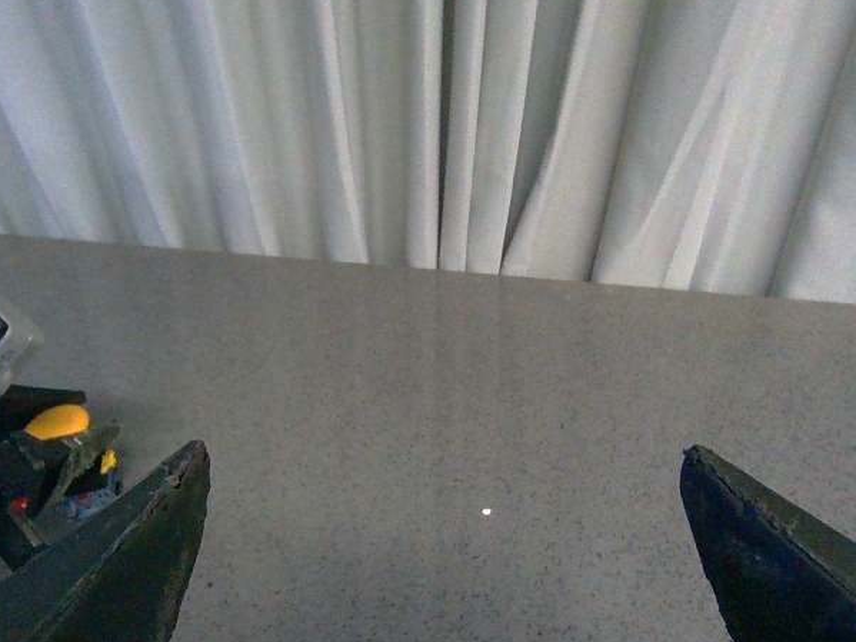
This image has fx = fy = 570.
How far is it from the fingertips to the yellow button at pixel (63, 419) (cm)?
32.1

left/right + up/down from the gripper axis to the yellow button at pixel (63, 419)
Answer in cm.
left by 21.1 and down by 14.6

